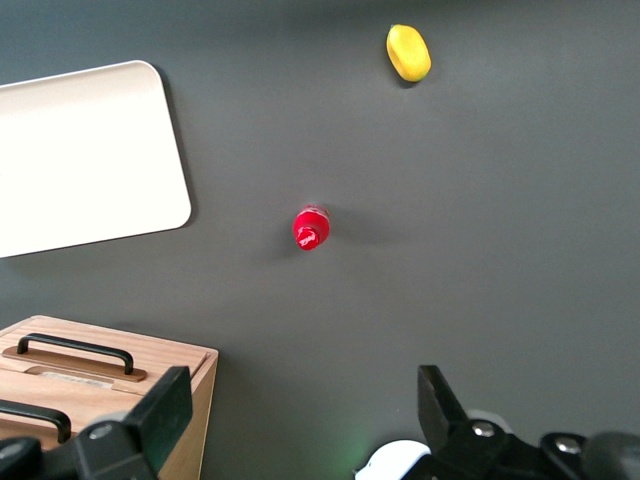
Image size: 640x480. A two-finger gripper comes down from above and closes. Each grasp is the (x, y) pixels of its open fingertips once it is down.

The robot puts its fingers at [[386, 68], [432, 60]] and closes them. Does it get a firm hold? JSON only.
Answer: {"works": true}

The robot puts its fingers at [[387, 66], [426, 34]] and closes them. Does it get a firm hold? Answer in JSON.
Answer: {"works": true}

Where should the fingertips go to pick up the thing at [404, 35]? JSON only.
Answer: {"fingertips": [[381, 59], [432, 49]]}

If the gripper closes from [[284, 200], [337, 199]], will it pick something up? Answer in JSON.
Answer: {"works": false, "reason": "misses"}

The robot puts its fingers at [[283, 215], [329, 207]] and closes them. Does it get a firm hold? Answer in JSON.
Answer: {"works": false, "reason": "misses"}

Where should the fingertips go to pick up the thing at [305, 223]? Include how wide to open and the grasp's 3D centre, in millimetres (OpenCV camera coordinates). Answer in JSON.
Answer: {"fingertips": [[288, 227], [333, 233]], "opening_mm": 59, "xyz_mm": [-18, -13, 500]}

